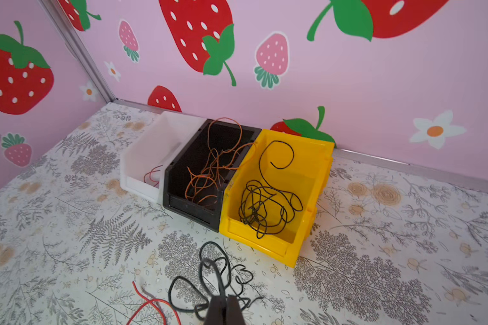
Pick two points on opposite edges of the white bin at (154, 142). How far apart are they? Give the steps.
Physical span ≈ 18.9 cm
Edge pixels: (133, 193), (176, 113)
Apparent span = √((176 - 133)² + (193 - 113)²) = 91 px
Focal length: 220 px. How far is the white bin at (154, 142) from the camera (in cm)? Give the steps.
Distance from the camera = focal length · physical span / apparent span = 220 · 18.9 / 91 = 45.7 cm
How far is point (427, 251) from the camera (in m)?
0.288
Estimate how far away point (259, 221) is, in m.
0.346
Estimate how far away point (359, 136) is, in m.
0.409
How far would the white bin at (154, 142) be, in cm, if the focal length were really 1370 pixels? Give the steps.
Distance from the camera = focal length · physical span / apparent span = 1370 · 18.9 / 91 = 284.5 cm
